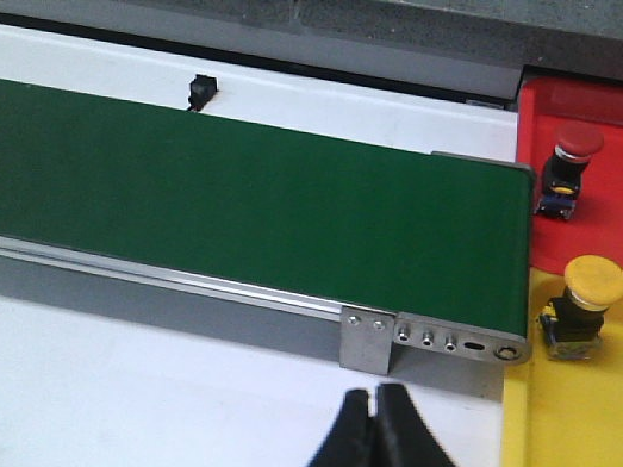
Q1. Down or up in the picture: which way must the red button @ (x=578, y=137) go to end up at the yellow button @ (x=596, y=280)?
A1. down

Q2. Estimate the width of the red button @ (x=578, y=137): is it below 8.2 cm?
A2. Yep

